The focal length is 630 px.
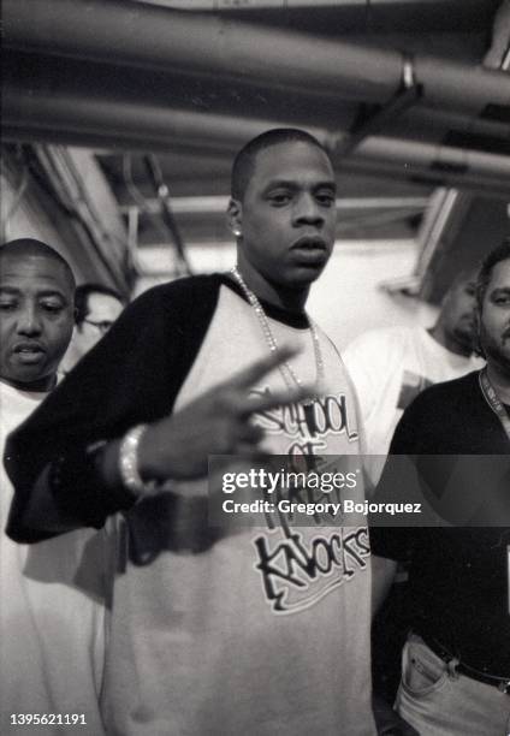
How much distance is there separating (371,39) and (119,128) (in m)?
0.53

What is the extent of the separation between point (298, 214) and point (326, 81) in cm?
60

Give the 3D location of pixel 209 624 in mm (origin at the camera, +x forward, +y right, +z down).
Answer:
(629, -45, 255)

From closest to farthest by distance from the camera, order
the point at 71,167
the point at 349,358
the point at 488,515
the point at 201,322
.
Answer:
the point at 201,322 < the point at 488,515 < the point at 349,358 < the point at 71,167

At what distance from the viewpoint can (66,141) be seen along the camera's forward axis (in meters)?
1.24

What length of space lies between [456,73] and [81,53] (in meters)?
0.70

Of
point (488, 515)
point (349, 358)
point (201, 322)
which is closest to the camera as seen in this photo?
point (201, 322)

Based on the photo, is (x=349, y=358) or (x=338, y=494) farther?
(x=349, y=358)

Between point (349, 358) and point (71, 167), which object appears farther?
point (71, 167)

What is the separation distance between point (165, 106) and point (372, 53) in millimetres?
403

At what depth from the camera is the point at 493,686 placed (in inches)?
34.5

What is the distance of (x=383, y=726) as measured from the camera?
0.77 meters

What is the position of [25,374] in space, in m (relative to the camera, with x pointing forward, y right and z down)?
(0.87, -0.31, 0.01)

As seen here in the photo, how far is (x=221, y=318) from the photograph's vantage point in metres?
0.69

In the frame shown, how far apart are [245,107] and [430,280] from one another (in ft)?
1.97

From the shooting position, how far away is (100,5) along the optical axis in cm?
105

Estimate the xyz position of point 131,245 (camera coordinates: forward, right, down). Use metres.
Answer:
(1.67, -0.32, -0.32)

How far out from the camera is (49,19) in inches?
40.5

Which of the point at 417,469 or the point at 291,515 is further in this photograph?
the point at 417,469

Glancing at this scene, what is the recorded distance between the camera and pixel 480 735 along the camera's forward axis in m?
0.88

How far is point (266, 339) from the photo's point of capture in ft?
2.33

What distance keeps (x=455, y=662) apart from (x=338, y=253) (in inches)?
31.4

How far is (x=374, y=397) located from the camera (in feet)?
3.79
